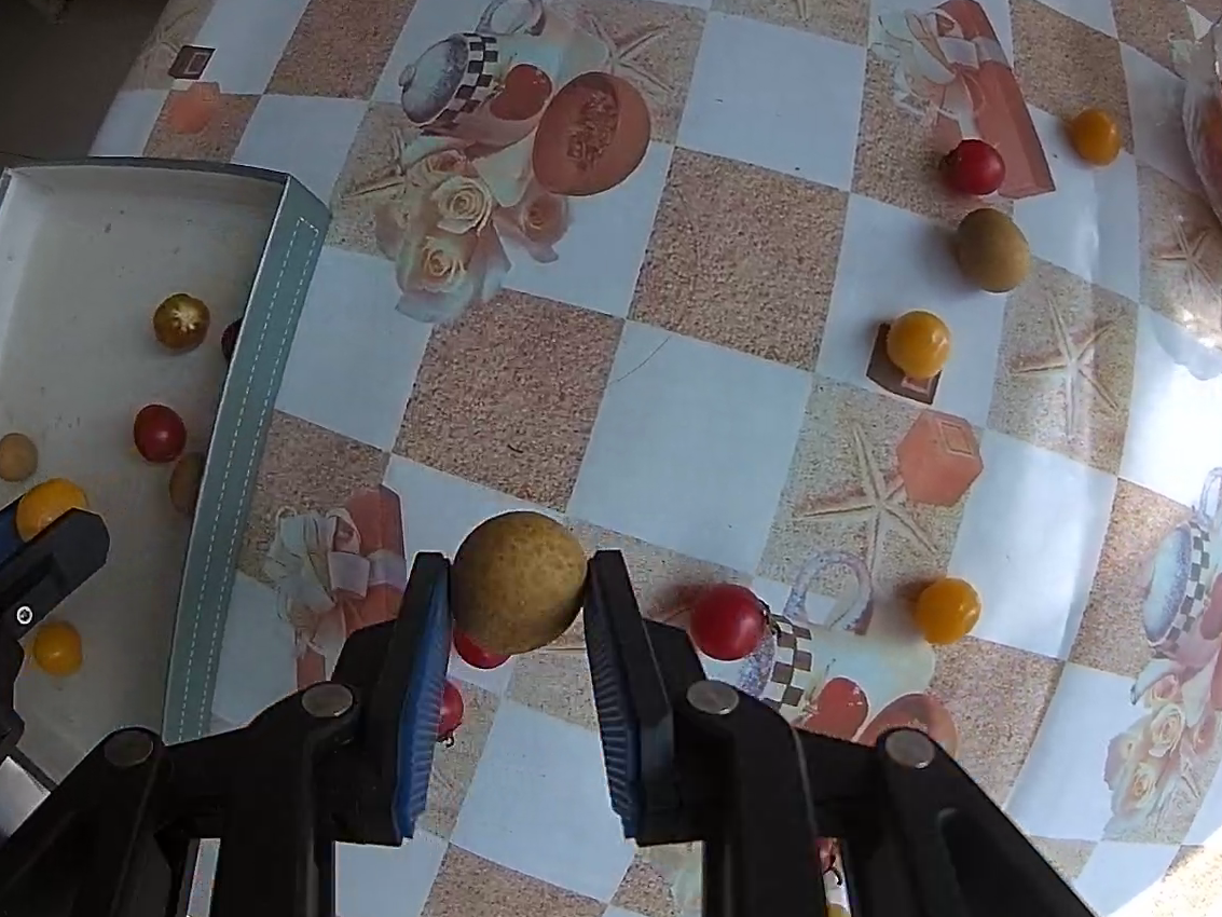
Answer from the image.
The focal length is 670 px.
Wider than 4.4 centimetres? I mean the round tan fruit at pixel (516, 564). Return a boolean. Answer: False
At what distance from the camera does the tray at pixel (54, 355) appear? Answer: It's roughly 27.8 centimetres from the lens.
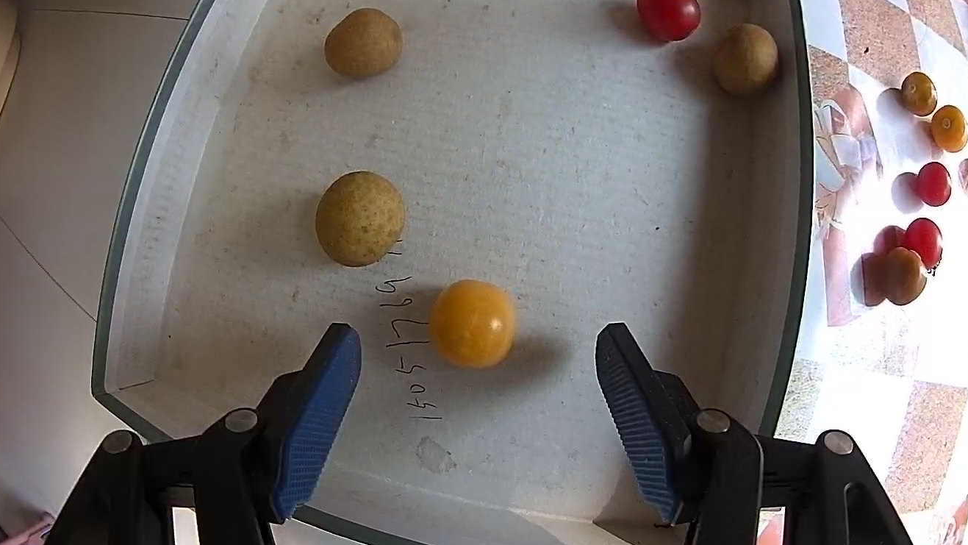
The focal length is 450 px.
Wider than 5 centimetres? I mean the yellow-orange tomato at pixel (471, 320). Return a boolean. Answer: False
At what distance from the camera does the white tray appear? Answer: It's roughly 14.4 centimetres from the lens.
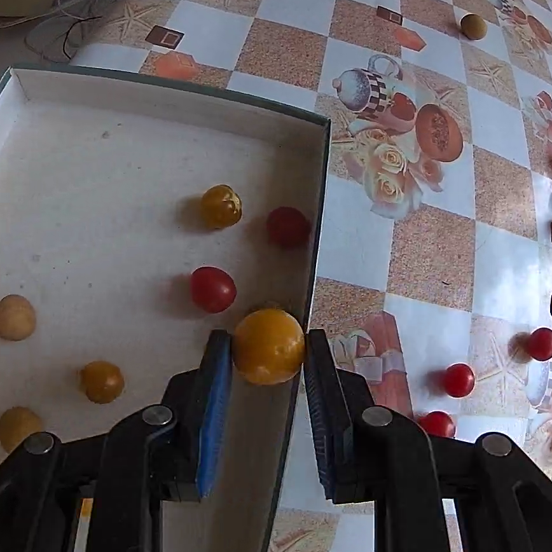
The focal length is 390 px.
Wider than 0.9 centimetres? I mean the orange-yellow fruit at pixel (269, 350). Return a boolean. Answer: True
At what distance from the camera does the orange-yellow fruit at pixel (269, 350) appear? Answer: It's roughly 11.0 centimetres from the lens.
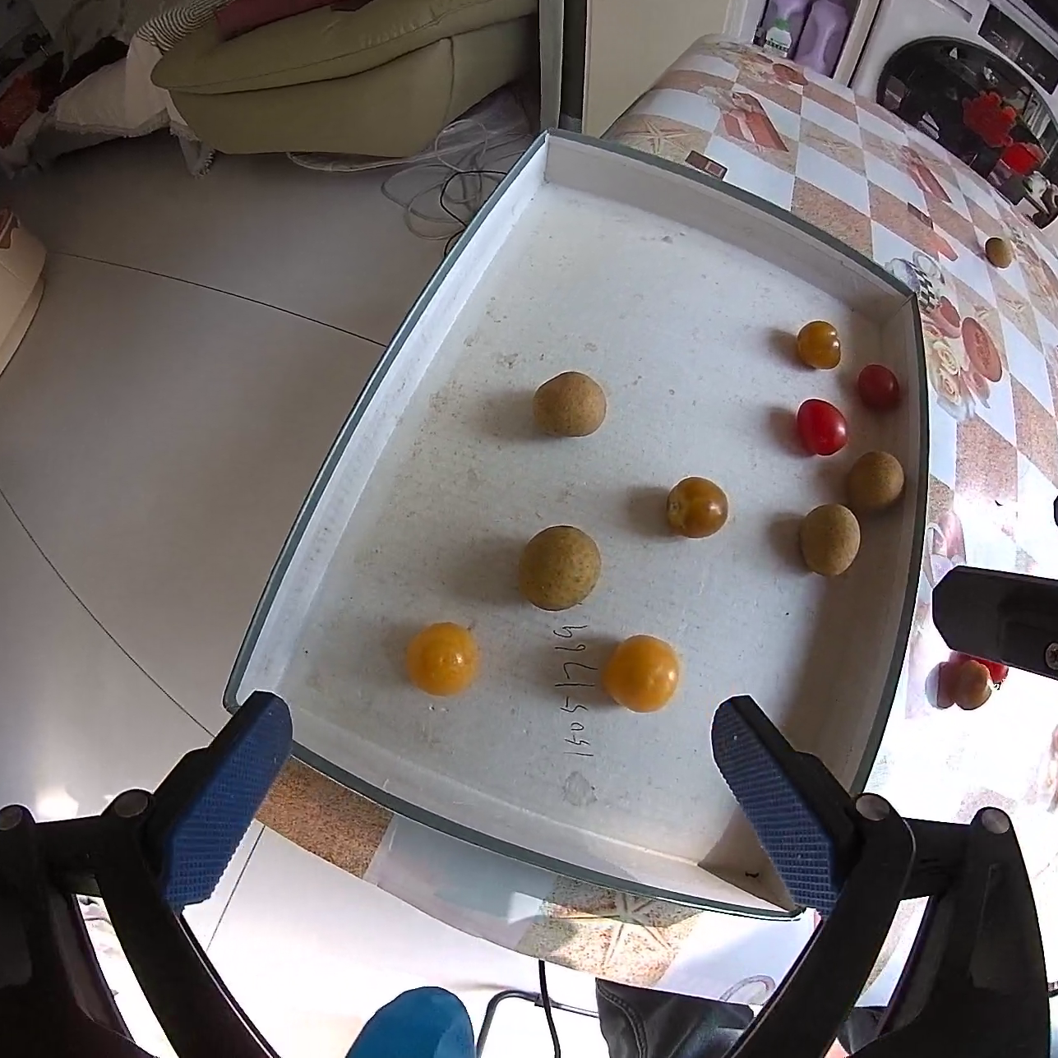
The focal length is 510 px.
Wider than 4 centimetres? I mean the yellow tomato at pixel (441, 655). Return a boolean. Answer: False
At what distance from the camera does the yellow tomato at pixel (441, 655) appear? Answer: It's roughly 15.3 centimetres from the lens.
